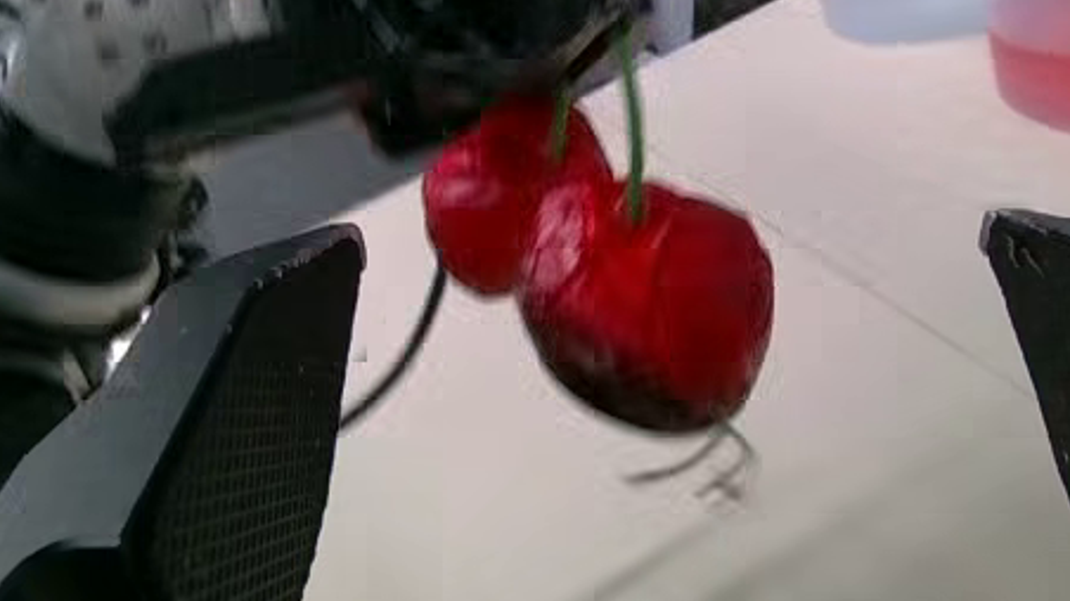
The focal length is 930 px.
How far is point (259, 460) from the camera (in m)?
0.072
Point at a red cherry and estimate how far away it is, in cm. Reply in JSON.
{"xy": [649, 315], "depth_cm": 9.4}
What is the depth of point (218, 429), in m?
0.066
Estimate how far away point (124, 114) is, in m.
0.142
